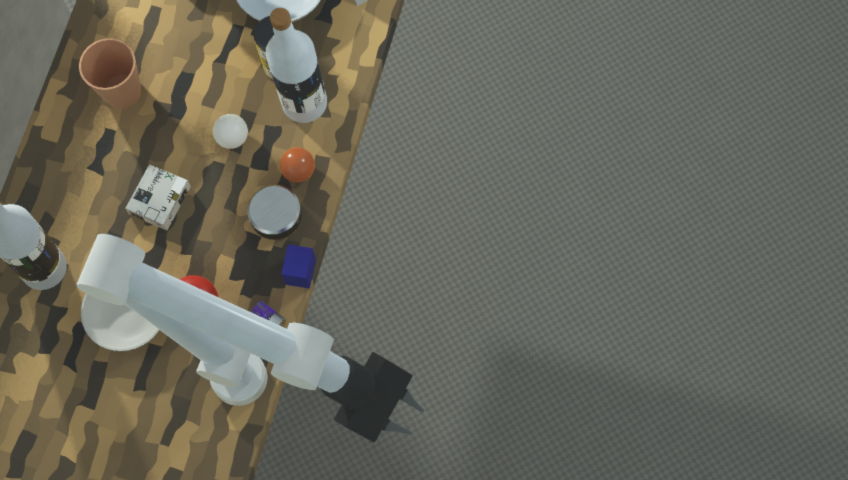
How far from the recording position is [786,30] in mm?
3542

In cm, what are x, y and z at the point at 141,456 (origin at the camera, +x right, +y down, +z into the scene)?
(-43.5, 33.4, 233.3)

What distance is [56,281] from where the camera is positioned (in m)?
2.425

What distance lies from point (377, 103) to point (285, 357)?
1.579 metres

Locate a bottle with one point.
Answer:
[295,70]

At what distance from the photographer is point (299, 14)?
256.1 centimetres

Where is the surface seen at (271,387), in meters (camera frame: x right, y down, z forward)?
(-0.238, 0.230, 2.360)

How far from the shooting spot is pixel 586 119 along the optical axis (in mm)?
3490

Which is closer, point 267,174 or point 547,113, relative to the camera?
point 267,174

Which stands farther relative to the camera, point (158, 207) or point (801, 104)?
point (801, 104)

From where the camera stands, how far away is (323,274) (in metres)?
3.393

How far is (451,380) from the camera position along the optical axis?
3298 millimetres

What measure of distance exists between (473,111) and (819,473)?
111.5cm

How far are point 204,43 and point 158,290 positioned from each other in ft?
2.393

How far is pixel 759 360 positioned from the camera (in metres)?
3.281

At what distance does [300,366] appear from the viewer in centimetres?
202.0

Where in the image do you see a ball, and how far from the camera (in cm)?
(297,164), 242.5 cm

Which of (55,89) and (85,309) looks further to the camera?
(55,89)

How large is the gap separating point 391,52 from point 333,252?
1.684 feet
